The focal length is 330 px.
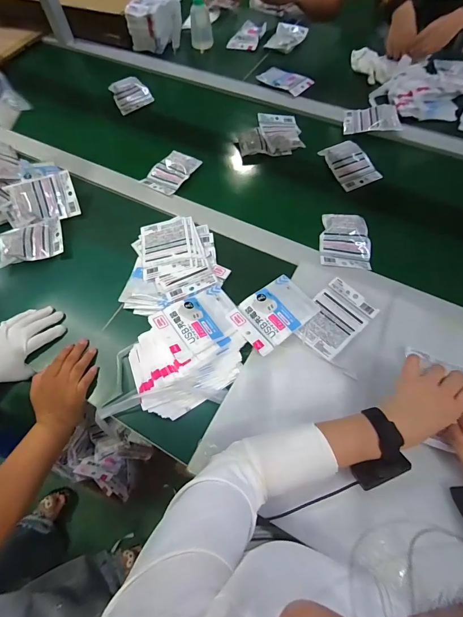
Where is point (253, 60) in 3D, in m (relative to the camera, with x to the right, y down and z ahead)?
(0.068, -0.769, 1.021)

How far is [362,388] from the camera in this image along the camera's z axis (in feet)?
1.613

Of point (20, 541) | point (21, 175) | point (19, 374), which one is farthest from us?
point (20, 541)

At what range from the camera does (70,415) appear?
522 mm

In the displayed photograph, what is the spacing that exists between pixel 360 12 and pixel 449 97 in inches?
20.62

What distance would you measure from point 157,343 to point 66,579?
0.658 m

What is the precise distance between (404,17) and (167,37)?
0.662m

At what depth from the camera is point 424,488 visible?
1.485 feet

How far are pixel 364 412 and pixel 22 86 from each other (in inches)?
55.40

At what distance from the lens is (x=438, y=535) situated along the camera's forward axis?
0.424 metres

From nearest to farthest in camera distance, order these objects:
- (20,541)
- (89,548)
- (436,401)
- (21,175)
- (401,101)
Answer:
1. (436,401)
2. (21,175)
3. (401,101)
4. (20,541)
5. (89,548)

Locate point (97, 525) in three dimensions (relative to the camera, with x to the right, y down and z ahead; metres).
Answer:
(-0.439, 0.709, 1.077)

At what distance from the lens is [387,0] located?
2.873 ft

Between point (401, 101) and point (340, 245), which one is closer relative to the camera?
point (340, 245)

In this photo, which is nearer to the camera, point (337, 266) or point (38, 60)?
point (337, 266)

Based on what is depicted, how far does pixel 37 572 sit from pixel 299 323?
1066mm

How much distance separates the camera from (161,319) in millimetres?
552

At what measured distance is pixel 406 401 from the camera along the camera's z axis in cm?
44.0

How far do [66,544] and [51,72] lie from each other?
1528mm

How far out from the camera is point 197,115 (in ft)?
3.778

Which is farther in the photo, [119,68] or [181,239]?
[119,68]

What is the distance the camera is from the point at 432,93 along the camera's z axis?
821mm

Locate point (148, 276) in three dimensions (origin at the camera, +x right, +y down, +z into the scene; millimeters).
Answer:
(-158, -61, 624)
